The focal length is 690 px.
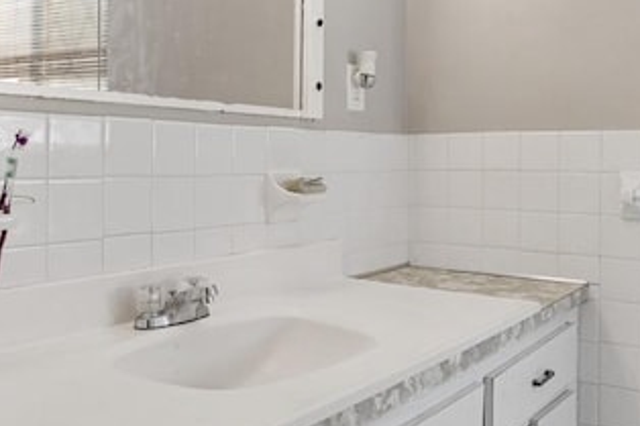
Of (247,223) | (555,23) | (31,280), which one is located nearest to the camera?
(31,280)

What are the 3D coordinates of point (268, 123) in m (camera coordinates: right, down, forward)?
(-0.13, -0.23, 1.73)

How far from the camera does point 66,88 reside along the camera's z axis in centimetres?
128

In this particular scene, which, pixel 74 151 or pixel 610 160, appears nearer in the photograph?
pixel 74 151

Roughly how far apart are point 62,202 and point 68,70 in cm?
25

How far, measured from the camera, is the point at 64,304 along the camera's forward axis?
1262 mm

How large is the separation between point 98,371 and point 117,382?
0.07 metres

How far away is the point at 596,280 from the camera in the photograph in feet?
6.32

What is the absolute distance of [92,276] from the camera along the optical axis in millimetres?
1318

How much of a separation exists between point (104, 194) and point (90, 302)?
20 cm

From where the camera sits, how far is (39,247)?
1.23m

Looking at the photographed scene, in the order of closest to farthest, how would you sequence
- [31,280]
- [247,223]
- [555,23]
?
[31,280] → [247,223] → [555,23]

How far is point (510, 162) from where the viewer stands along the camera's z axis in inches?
80.8

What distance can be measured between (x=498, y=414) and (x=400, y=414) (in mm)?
405

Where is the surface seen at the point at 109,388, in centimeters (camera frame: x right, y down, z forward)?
(-29, 24, 99)

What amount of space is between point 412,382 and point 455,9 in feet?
4.62

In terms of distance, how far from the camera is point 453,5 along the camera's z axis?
7.04 ft

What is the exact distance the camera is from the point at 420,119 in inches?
87.9

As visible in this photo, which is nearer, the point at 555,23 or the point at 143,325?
the point at 143,325

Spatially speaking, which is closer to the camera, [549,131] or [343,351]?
[343,351]

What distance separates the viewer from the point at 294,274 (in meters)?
1.78

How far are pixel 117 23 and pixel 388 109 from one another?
1.02m

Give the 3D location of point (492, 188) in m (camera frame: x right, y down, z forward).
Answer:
(0.53, -0.08, 2.09)
